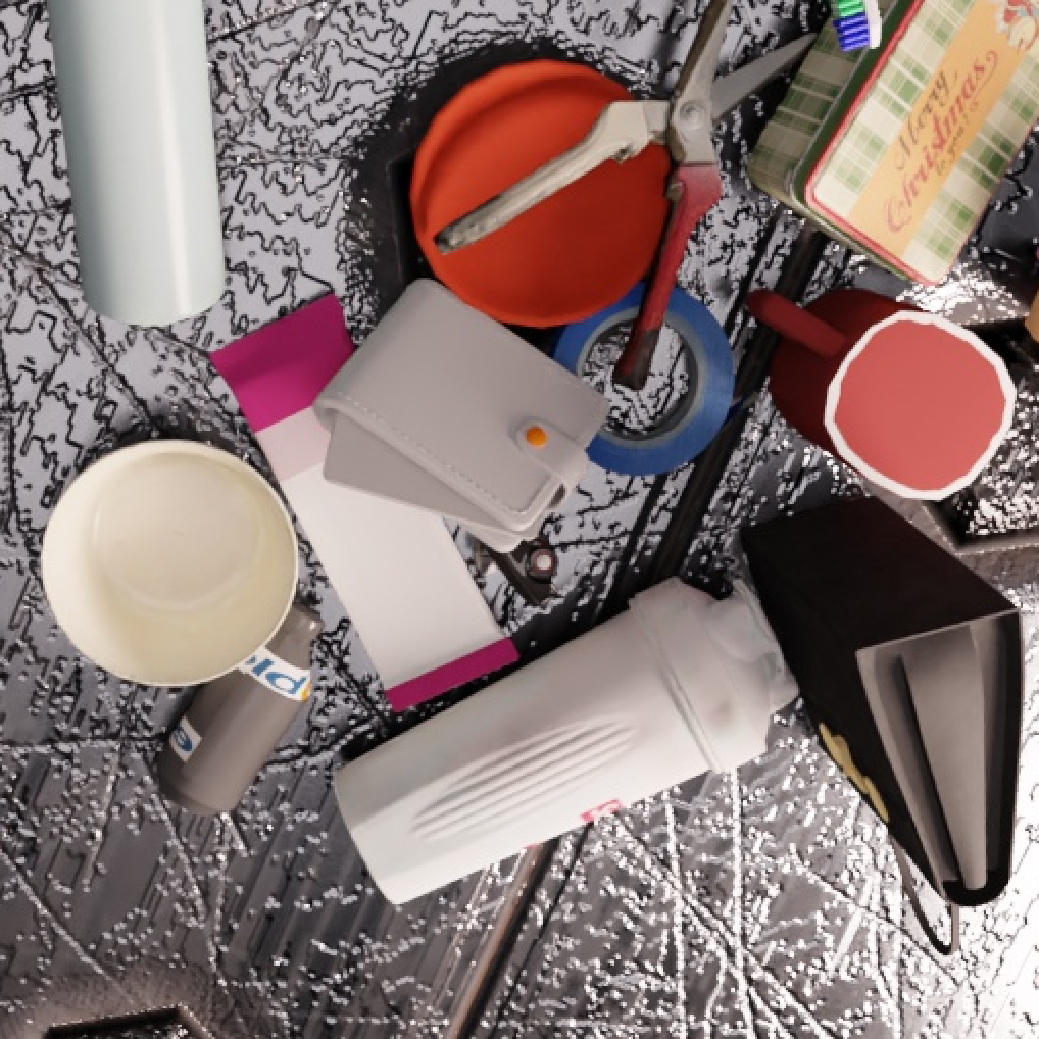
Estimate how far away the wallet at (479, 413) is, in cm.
85.4
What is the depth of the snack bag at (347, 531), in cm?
89.5
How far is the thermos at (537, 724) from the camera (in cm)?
90.4
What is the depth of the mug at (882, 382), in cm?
87.6
